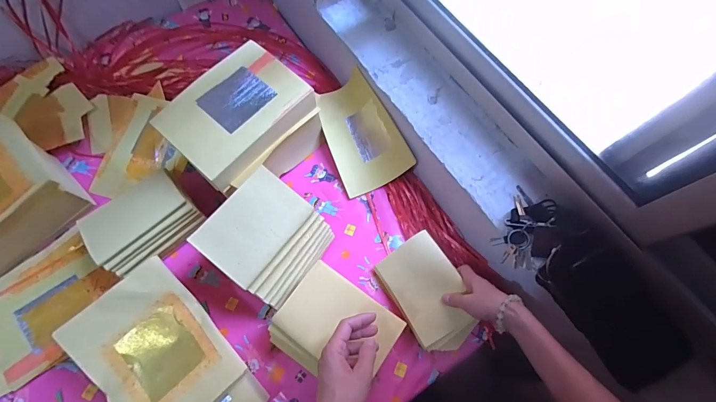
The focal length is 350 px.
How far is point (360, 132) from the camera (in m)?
0.67
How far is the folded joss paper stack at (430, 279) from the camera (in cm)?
59.4
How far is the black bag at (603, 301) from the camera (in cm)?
47.3
